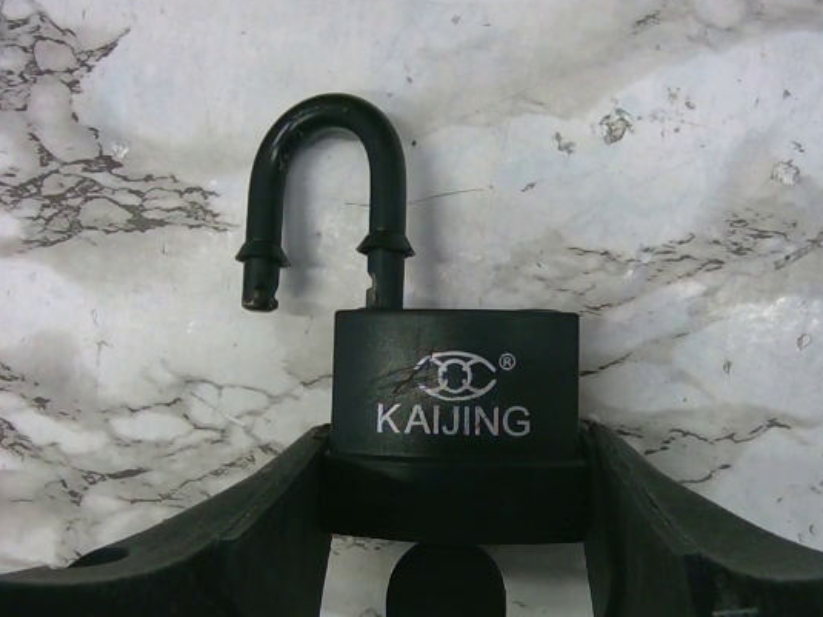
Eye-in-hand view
Is the gap between the fingertips and the black padlock located at (x=454, y=454) smaller than 9.6 millimetres? Answer: no
